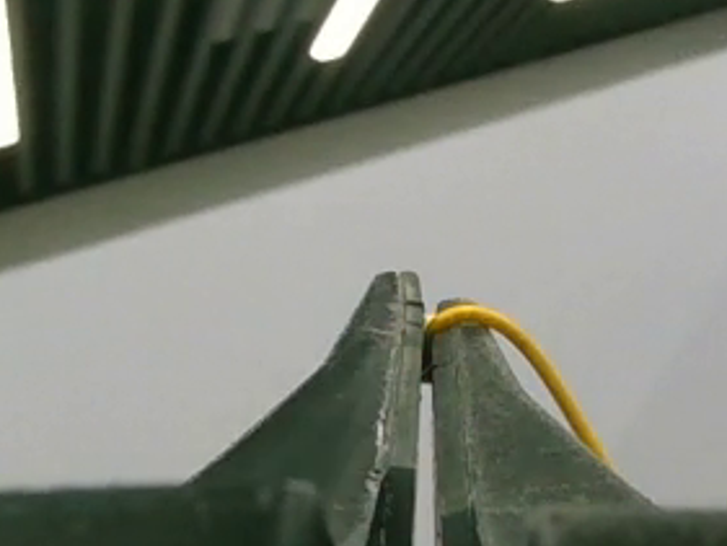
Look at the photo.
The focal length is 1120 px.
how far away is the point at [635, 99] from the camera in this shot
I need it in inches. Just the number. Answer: 32
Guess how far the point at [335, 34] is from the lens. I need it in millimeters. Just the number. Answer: 3890
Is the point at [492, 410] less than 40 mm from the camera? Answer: No.
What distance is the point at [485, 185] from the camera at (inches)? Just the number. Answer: 31
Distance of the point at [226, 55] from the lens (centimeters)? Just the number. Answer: 378
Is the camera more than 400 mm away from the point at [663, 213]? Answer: Yes.
